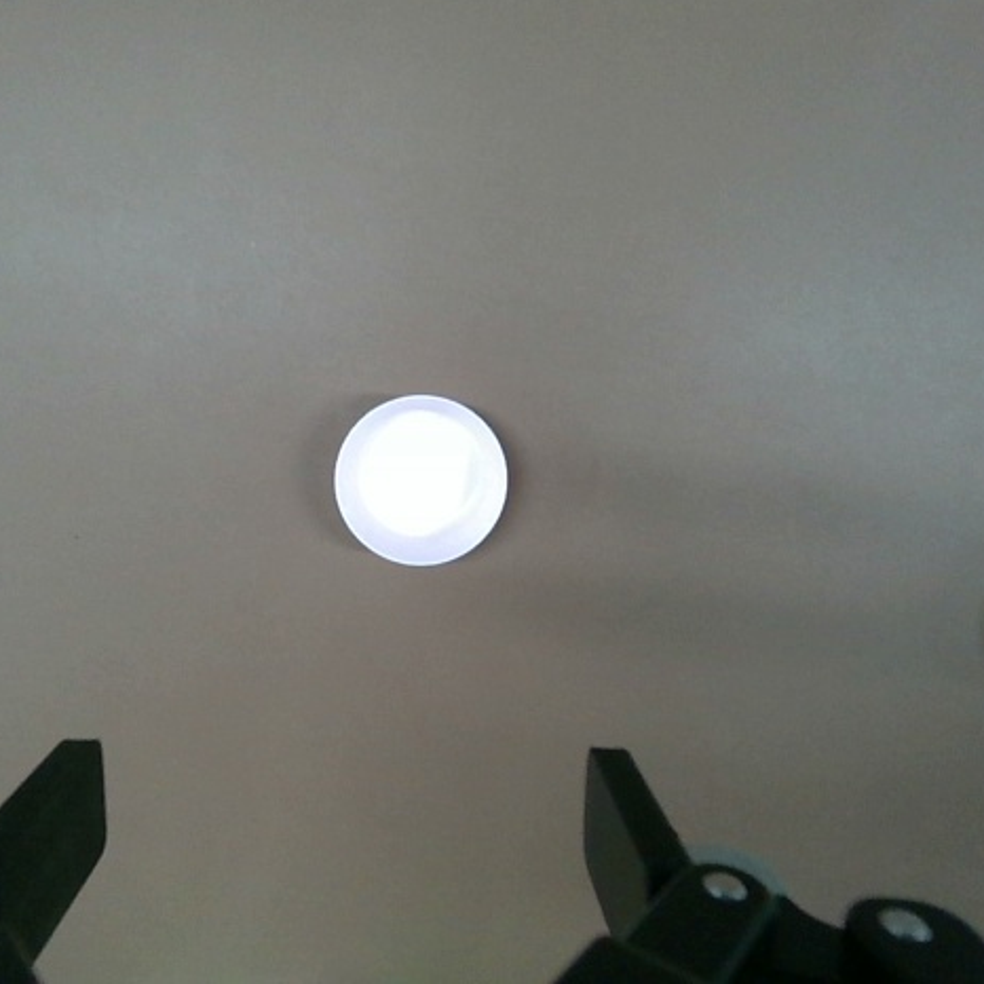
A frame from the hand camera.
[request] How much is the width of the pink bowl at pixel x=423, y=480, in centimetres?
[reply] ~12.7 centimetres
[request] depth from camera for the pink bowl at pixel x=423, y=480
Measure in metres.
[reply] ~0.610 metres
